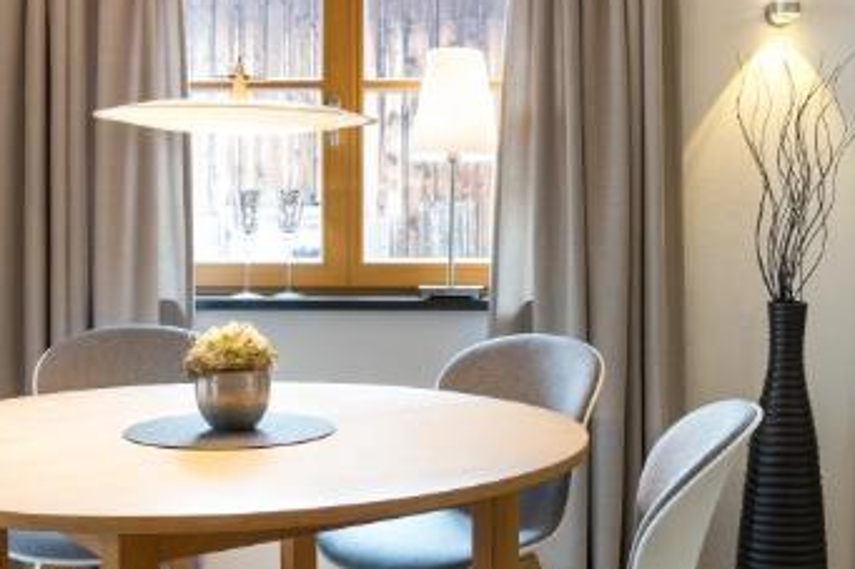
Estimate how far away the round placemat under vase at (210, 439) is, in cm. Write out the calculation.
Edge pixels: (124, 431), (335, 431)
True span: about 37.5 cm
Span in pixels = 335 - 124 = 211 px
Focal length: about 1260 px
Distance from the camera = focal length * true span / span in pixels = 1260 * 37.5 / 211 = 223.9 cm
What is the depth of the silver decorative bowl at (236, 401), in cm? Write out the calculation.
Edge pixels: (193, 395), (270, 395)
True span: about 13.7 cm
Span in pixels = 270 - 193 = 77 px
Distance from the camera = focal length * true span / span in pixels = 1260 * 13.7 / 77 = 224.2 cm
